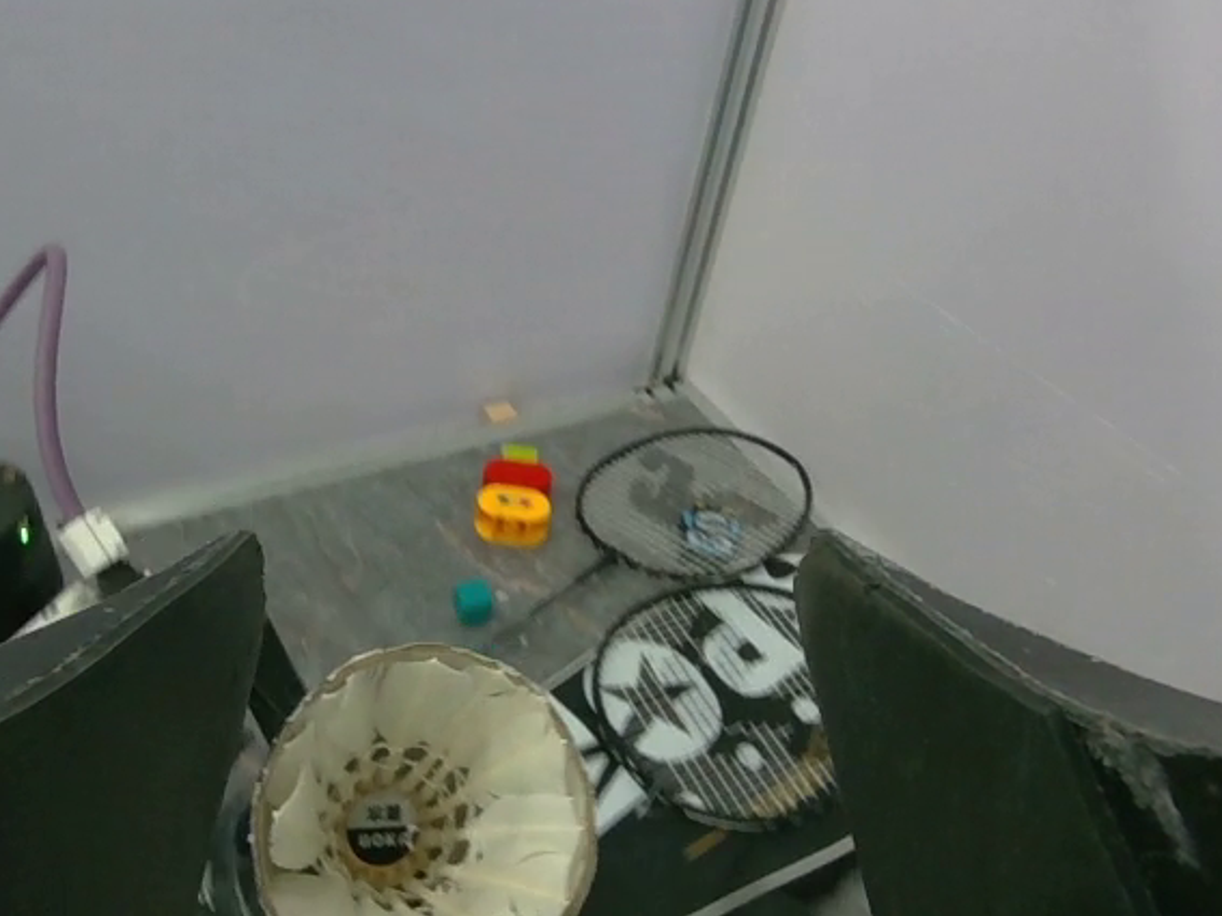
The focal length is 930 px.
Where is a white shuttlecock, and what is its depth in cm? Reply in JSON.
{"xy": [423, 826], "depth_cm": 20.9}
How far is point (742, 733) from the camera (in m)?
0.678
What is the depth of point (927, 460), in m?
0.794
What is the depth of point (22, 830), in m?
0.079
